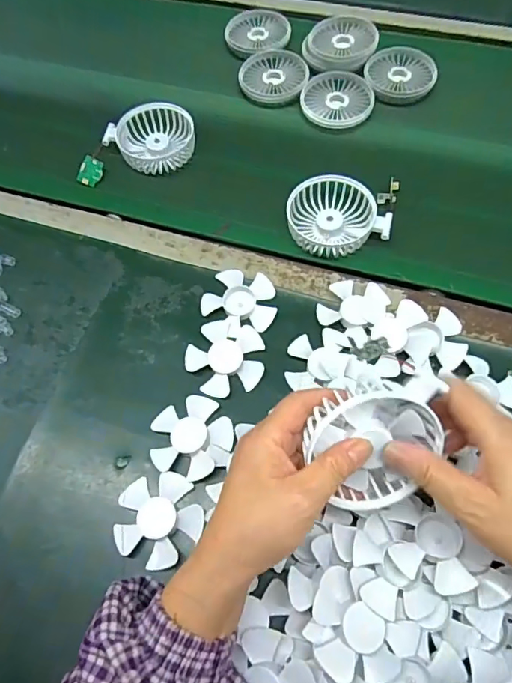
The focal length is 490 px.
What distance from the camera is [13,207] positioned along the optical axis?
56.1 centimetres

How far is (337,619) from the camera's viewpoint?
34.3cm

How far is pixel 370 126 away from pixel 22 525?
59.3cm

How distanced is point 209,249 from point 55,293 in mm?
167

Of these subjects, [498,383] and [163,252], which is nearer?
[498,383]

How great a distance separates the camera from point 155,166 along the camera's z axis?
23.07 inches

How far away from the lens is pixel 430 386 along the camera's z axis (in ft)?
1.017

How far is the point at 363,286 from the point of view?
486mm

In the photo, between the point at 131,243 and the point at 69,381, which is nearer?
the point at 69,381

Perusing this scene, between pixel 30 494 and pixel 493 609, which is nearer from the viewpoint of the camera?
pixel 493 609

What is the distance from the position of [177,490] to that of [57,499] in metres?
0.109

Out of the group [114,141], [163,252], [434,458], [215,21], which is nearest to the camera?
[434,458]

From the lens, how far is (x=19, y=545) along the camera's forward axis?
0.413 metres

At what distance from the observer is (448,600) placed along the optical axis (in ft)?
1.174

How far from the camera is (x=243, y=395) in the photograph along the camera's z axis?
447 millimetres

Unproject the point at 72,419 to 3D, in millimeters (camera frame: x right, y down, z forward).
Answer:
(-168, 72, 447)

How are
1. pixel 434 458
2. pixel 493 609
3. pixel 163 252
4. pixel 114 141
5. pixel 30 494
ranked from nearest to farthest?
pixel 434 458, pixel 493 609, pixel 30 494, pixel 163 252, pixel 114 141

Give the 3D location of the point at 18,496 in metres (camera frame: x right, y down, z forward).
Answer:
(-0.209, 0.137, 0.428)

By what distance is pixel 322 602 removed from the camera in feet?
1.149

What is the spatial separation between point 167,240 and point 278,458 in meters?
0.317

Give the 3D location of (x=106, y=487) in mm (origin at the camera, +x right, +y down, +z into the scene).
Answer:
(-128, 126, 418)

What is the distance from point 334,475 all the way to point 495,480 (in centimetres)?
9.2

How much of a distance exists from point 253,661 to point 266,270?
1.123ft
